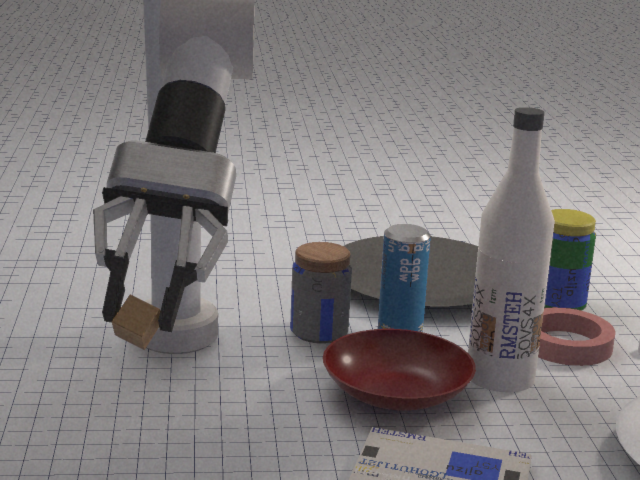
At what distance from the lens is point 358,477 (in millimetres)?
1033

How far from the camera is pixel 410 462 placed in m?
1.060

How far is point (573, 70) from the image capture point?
2826 mm

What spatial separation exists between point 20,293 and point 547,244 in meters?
0.655

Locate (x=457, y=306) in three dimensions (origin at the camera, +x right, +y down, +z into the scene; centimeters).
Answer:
(17.3, 8.4, 143.1)

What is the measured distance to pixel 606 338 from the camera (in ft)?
4.279

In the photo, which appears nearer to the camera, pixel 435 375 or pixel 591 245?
pixel 435 375

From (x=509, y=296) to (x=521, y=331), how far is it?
0.142 feet

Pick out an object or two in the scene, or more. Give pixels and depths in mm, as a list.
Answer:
- bottle (512,267): 1172 mm

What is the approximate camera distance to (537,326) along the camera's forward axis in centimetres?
120.9

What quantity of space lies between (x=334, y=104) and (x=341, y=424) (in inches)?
52.58

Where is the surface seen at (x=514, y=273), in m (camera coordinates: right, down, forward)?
(0.201, 0.035, 1.174)

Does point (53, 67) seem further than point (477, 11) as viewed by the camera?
No

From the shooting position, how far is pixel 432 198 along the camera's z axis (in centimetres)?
183.2

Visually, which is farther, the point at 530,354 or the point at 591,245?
the point at 591,245

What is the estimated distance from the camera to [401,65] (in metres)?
2.795

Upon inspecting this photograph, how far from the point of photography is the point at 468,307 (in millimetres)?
1430

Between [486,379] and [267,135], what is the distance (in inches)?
40.22
